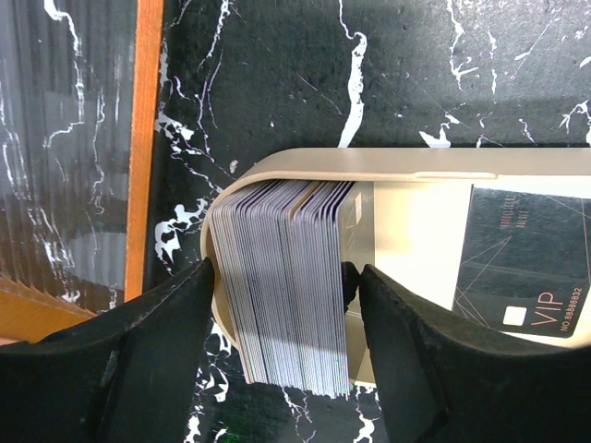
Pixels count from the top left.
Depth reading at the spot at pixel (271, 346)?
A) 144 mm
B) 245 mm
A)
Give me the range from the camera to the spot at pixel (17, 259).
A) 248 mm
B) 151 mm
A)
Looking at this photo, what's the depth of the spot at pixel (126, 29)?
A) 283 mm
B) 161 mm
B)
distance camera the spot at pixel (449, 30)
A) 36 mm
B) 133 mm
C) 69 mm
B)
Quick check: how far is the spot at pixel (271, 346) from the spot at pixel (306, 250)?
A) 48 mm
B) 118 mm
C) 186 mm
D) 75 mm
A)
